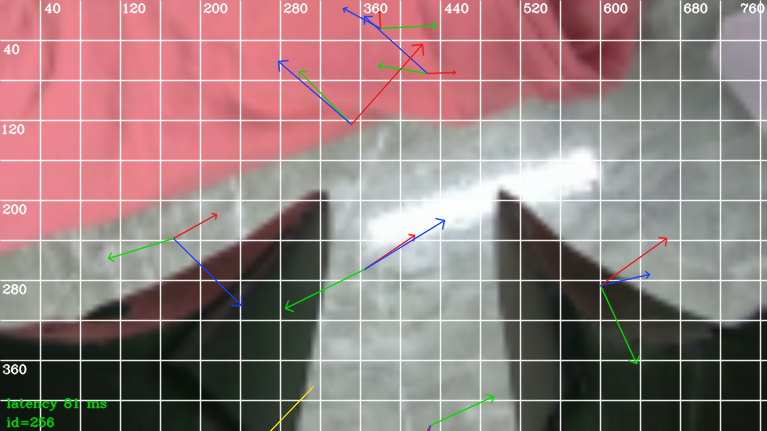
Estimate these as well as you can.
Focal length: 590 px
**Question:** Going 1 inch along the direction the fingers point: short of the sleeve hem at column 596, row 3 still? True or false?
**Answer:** True

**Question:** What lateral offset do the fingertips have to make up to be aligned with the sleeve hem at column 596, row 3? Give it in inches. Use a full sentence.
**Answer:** The off-center distance of the sleeve hem at column 596, row 3 from the gripper centerline is 2.1 inches right.

